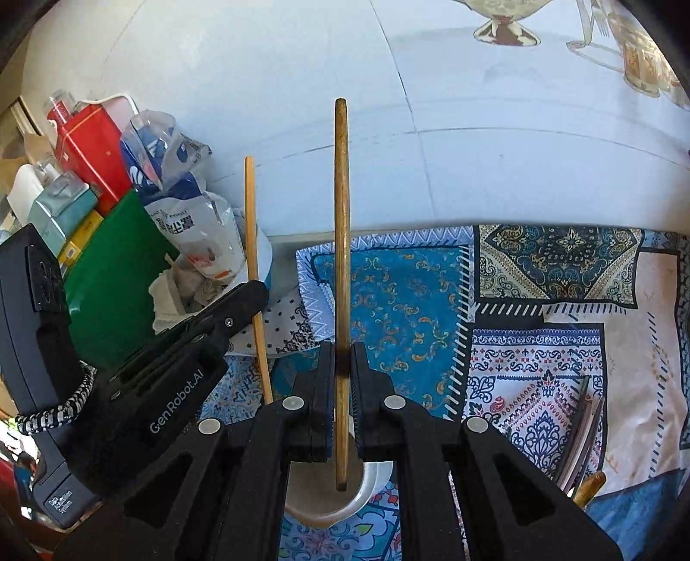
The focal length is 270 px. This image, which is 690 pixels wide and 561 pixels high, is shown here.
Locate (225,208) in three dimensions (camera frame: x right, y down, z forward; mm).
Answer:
(-125, -85, 270)

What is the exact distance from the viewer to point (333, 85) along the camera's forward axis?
191 millimetres

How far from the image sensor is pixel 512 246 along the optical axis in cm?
25.4

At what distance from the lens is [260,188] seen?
0.33 meters

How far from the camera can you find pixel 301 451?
0.06 meters

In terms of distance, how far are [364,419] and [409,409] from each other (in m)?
0.01

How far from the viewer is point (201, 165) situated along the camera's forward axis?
226mm

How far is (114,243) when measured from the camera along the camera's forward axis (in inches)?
11.81

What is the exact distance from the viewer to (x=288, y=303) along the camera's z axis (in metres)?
0.37

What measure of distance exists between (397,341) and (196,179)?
272 mm

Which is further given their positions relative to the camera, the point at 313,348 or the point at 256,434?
the point at 313,348

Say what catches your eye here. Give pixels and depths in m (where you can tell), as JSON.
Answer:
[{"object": "darker wooden chopstick", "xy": [342, 237]}, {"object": "light chopstick", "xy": [253, 259], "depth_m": 0.167}, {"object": "patterned blue cloth", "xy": [406, 294], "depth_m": 0.319}]

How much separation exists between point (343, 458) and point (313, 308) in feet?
0.67

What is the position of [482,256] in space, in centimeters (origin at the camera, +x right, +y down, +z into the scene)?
(17.6, -3.5, 28.9)

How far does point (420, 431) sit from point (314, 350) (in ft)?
0.88

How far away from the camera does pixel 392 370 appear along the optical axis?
0.27 m

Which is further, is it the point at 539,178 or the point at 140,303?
the point at 140,303

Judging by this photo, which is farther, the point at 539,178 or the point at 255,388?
the point at 255,388
